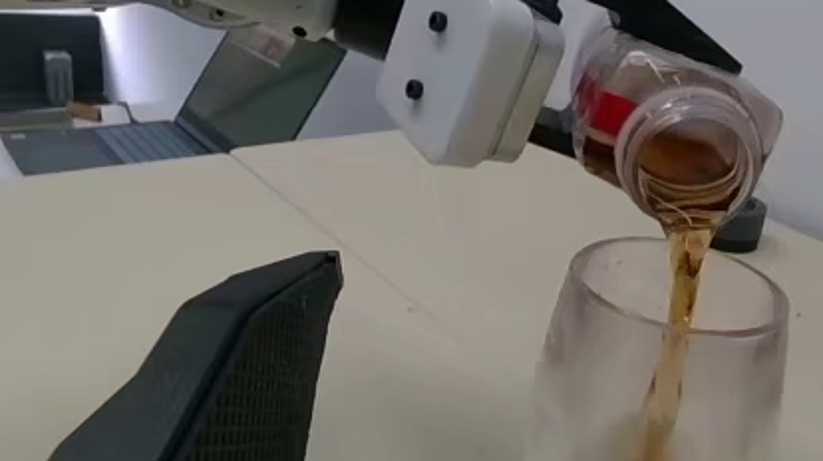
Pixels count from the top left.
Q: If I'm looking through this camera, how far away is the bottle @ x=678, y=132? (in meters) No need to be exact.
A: 0.20
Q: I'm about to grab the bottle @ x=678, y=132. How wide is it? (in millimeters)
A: 55
